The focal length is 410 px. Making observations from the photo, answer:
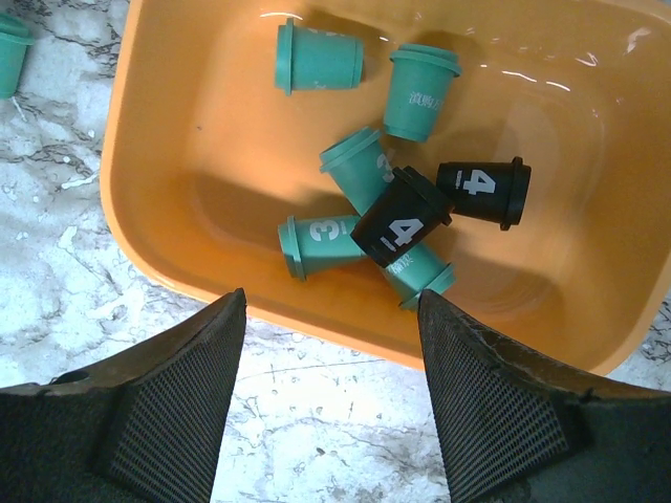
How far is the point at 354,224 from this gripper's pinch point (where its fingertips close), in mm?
75

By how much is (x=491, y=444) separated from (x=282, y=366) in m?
0.194

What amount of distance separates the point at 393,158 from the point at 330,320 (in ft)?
0.322

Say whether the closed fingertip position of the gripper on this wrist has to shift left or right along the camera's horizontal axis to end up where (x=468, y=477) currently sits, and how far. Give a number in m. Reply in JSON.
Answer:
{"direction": "right", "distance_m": 0.035}

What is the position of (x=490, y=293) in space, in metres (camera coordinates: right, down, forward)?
(0.087, 0.023, 0.234)

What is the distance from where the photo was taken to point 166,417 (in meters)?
0.082

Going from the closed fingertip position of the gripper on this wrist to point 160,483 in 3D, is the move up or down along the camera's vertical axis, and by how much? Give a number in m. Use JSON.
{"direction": "down", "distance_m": 0.027}

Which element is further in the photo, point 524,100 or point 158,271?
point 524,100

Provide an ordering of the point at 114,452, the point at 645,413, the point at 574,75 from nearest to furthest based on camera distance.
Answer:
1. the point at 645,413
2. the point at 114,452
3. the point at 574,75

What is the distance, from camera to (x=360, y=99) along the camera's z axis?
0.740 ft

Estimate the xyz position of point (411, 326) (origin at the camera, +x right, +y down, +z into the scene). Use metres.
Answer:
(0.037, 0.036, 0.205)

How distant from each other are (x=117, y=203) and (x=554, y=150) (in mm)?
221

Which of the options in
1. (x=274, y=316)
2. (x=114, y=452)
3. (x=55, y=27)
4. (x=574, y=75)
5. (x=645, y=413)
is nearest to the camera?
(x=645, y=413)

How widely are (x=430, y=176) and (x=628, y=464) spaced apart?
0.194 metres

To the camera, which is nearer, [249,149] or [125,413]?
[125,413]

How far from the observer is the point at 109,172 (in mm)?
182

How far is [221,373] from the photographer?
4.68 inches

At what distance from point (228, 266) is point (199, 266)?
0.052 ft

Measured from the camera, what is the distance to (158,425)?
0.078 m

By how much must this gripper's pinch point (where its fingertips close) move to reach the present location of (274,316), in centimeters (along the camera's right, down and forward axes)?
(-2.2, 1.0, 3.3)

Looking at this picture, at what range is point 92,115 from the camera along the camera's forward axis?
9.79 inches

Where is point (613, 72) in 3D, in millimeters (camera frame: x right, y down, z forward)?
(127, -83, 187)

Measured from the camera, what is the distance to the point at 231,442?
0.270 m

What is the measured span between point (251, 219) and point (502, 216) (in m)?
0.138

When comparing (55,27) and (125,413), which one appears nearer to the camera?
(125,413)

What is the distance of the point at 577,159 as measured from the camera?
8.56 inches

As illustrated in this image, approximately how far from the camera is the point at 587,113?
8.32 inches
